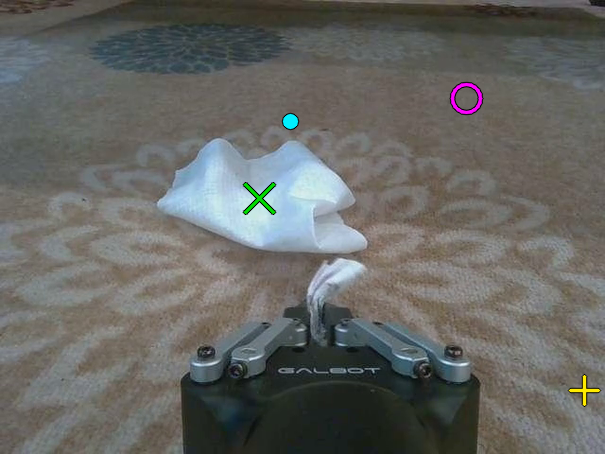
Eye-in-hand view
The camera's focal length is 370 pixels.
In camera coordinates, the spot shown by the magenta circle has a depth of 0.505 m.
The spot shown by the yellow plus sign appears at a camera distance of 0.189 m.
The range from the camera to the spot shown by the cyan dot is 0.441 m.
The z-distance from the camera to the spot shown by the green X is 0.286 m.
